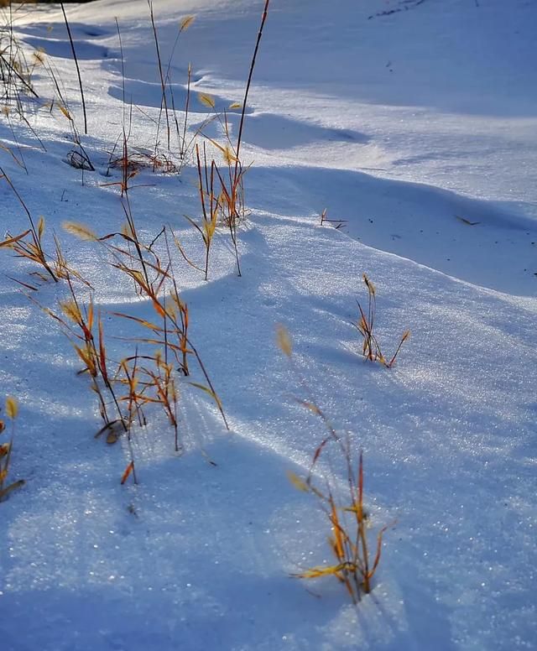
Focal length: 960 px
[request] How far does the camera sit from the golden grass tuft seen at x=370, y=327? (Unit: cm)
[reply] 146.0 cm
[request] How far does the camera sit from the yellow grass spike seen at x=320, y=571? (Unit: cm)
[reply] 97.8 cm
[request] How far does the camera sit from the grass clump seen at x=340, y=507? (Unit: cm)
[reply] 105.5 cm
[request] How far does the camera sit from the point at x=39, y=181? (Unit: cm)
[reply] 182.7 cm
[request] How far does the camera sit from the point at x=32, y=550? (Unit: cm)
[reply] 101.0 cm
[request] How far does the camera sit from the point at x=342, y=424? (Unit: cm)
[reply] 121.6 cm
